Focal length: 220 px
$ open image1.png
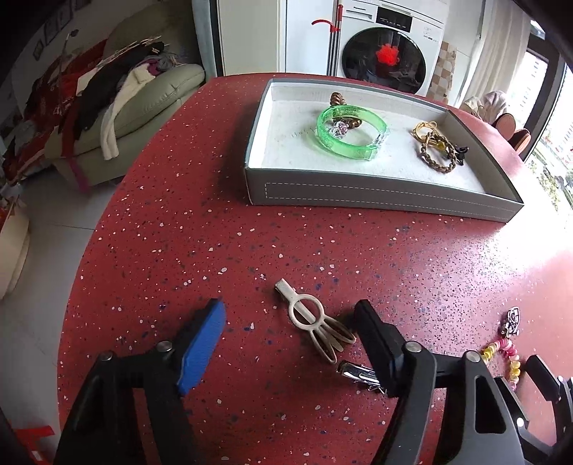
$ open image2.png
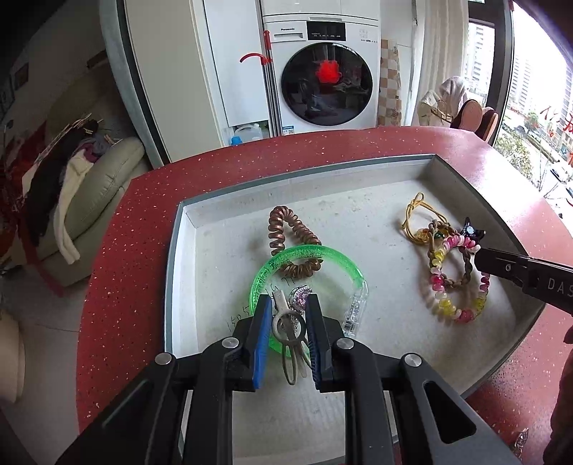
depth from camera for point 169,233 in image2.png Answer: 21.4 cm
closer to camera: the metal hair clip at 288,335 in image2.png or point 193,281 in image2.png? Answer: the metal hair clip at 288,335 in image2.png
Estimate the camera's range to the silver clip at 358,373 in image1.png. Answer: 9.3 cm
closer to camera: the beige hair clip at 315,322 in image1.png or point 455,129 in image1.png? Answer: the beige hair clip at 315,322 in image1.png
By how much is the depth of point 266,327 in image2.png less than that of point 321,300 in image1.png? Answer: 3.5 cm
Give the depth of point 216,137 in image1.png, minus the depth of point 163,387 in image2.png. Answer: 16.8 cm
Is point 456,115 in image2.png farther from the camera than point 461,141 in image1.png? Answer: yes
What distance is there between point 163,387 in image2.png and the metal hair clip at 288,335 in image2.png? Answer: 7.6 cm
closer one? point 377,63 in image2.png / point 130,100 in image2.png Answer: point 130,100 in image2.png
